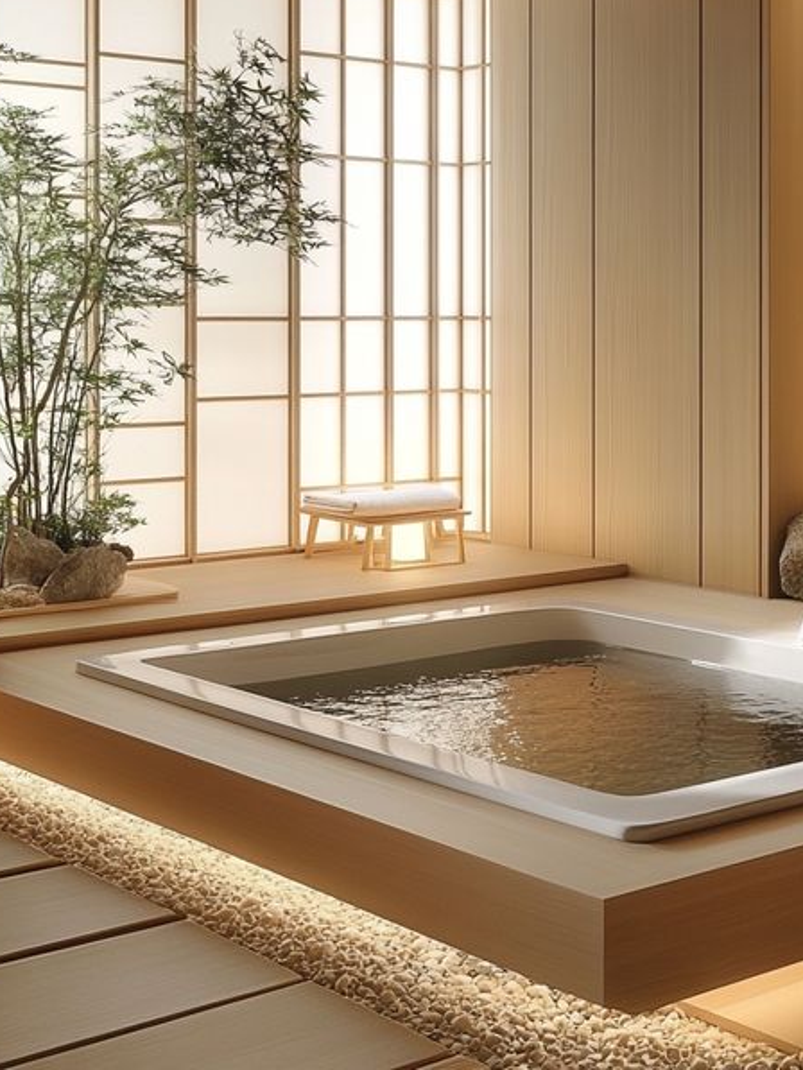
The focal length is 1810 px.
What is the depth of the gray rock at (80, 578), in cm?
591.4
